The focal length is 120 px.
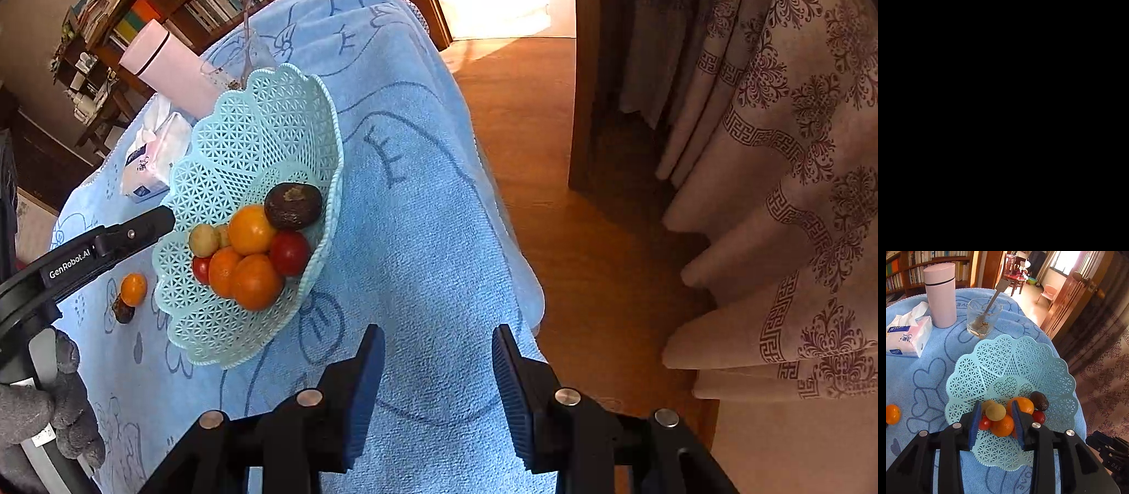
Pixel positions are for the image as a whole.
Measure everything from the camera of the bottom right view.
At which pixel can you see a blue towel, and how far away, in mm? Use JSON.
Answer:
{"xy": [904, 382], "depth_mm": 157}

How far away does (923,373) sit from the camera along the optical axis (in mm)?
177

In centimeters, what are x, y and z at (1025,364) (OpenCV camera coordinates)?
(3.5, -1.5, 21.9)

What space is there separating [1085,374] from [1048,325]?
800 millimetres

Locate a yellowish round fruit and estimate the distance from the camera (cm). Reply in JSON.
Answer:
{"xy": [996, 412], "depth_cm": 14.9}

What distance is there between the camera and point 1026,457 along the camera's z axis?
14.1 cm

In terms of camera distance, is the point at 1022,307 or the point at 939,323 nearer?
the point at 939,323

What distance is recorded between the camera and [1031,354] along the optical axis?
211 mm

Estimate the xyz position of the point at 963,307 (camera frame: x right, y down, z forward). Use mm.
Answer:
(-124, -192, 278)

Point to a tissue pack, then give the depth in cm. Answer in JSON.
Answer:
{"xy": [907, 337], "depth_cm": 15.1}

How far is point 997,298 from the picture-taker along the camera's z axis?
0.32m

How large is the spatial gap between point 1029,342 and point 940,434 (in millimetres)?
188

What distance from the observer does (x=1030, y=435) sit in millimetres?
72

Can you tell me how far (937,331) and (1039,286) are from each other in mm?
4278

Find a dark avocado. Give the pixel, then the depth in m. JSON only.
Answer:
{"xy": [1039, 401], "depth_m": 0.182}

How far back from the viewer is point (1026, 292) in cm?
234.4

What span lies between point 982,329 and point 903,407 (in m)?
0.23

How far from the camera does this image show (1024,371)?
8.77 inches

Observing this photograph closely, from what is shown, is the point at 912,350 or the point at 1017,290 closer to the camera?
the point at 912,350

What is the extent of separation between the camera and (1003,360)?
21.0cm

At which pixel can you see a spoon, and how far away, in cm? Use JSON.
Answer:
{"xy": [993, 301], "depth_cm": 22.6}

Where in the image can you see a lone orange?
(891,414)

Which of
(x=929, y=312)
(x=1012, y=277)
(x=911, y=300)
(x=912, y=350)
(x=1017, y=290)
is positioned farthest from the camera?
(x=1017, y=290)
